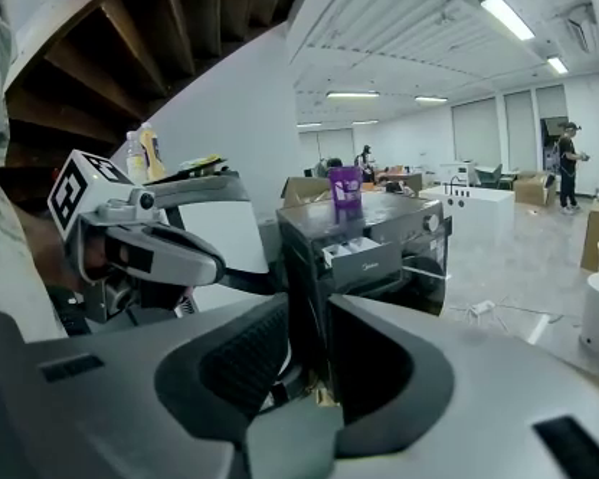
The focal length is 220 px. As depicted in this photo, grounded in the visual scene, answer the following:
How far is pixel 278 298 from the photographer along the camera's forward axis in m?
0.116

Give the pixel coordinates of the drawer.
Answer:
(349,251)

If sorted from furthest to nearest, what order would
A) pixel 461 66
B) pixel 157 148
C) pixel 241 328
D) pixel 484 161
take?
pixel 484 161 > pixel 461 66 > pixel 157 148 > pixel 241 328

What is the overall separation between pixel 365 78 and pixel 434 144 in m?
2.732

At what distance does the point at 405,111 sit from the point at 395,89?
2.461ft

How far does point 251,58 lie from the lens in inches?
60.91

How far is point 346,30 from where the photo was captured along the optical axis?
6.095ft

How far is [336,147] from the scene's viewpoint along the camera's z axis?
204.09 inches

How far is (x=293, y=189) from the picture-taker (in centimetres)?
156.4

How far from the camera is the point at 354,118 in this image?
454.0 cm

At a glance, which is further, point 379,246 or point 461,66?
point 461,66

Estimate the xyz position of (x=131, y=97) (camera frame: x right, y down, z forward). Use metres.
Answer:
(-1.244, -0.960, 1.135)

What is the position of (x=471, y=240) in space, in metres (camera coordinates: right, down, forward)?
(2.526, 0.122, 2.723)

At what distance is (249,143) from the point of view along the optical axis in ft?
5.979

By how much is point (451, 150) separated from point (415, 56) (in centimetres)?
291.2

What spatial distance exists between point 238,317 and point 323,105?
200.29 inches

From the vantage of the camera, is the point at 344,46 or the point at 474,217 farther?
the point at 474,217

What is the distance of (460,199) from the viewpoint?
276.1 cm
